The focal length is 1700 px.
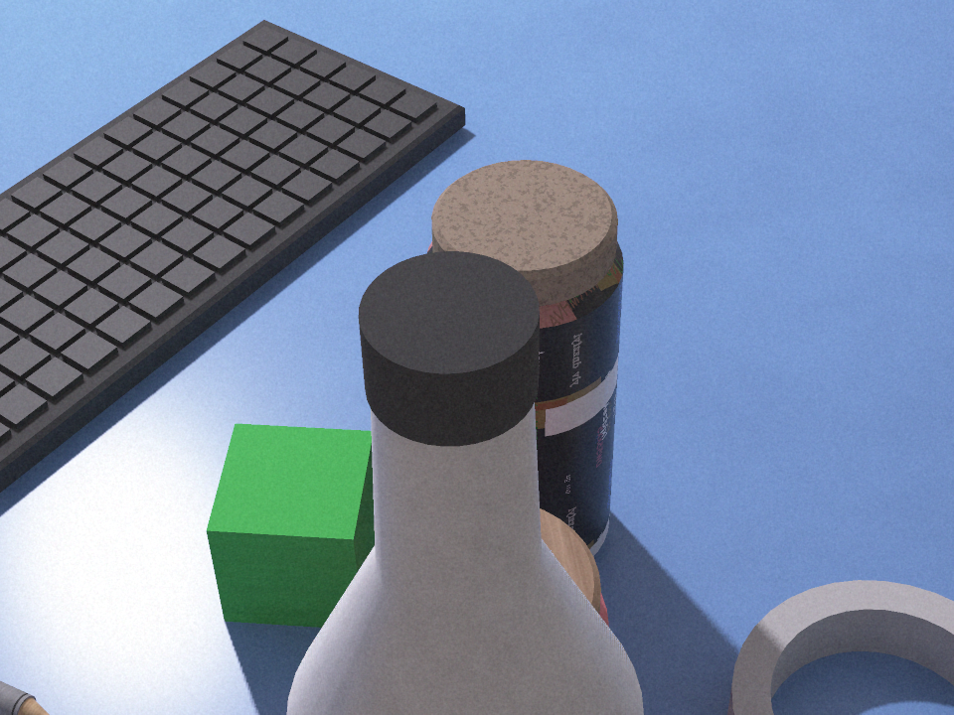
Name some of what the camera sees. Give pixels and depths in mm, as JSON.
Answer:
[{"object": "keyboard", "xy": [186, 218], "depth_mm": 747}]

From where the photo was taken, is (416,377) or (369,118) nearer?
(416,377)

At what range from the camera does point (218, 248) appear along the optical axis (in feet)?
2.401

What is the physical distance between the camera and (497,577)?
308 mm

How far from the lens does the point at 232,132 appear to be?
79.6 cm

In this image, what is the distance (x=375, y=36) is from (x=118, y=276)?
0.750 feet

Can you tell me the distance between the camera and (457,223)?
0.530 m

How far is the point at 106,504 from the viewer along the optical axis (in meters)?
0.650

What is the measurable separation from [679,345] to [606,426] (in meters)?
0.139

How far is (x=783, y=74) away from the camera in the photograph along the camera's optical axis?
2.777 feet

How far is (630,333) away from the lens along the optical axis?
0.714 metres

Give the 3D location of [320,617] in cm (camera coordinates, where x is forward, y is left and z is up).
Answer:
(60.2, 5.6, -9.2)

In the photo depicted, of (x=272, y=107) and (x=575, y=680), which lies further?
(x=272, y=107)

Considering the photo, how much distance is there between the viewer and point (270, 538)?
22.60 inches

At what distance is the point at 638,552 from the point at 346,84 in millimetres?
304

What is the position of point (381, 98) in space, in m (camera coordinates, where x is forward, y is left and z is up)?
(0.809, 0.046, 0.123)

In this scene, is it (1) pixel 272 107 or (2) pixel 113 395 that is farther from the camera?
(1) pixel 272 107

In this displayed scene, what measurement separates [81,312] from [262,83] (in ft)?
0.579
